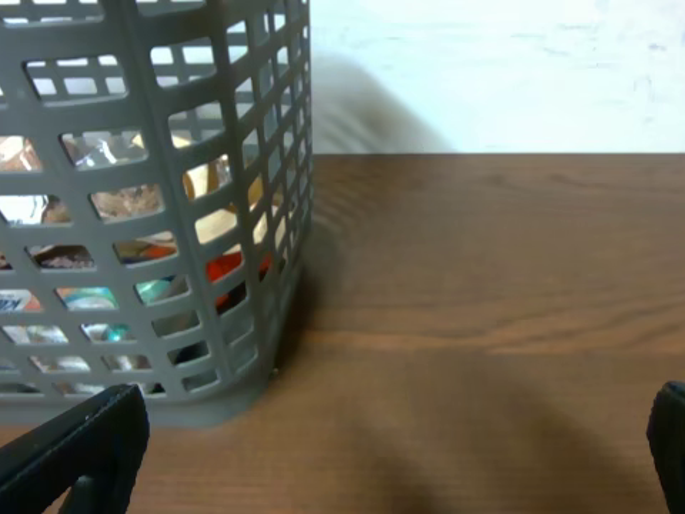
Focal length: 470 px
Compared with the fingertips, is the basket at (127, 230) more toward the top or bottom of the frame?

top

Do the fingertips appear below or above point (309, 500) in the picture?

above

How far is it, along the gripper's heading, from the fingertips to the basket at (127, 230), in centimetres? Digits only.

9.4

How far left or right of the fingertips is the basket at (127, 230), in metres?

left: 0.107

